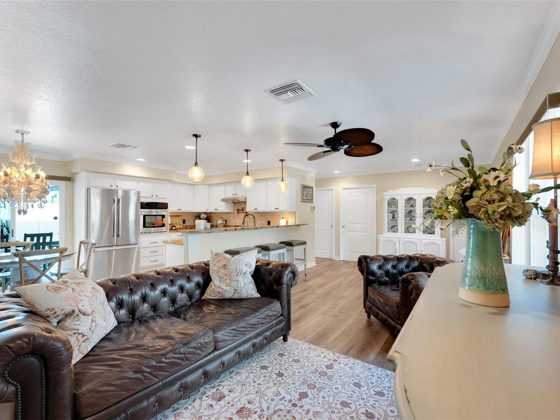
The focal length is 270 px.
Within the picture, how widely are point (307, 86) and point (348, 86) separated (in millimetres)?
359

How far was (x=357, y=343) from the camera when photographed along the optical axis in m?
2.68

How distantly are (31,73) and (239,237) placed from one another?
308cm

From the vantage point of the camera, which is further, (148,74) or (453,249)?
(453,249)

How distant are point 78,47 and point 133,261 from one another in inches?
183

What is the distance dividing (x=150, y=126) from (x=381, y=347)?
372 cm

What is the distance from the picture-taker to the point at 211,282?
106 inches

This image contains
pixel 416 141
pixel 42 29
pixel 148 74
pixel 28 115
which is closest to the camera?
pixel 42 29

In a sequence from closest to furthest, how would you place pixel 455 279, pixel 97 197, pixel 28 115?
1. pixel 455 279
2. pixel 28 115
3. pixel 97 197

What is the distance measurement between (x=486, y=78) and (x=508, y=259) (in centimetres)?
224

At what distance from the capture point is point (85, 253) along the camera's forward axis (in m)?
4.19

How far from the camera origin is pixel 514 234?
3.15 meters

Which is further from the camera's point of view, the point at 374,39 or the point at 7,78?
the point at 7,78

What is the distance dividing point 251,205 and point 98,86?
4183mm

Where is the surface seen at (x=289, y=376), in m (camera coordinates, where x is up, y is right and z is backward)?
(-1.36, 0.08, -2.19)

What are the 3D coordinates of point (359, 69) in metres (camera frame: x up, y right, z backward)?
(1.11, 0.63, -2.08)

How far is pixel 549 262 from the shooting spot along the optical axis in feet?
4.25

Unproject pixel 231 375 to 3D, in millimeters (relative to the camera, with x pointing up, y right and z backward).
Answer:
(-1360, -393, -2204)

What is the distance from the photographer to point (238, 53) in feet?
6.25

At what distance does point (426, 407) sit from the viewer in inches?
19.7

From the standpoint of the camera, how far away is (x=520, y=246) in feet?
9.67

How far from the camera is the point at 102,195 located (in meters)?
5.16

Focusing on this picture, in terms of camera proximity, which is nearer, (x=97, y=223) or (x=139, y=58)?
(x=139, y=58)
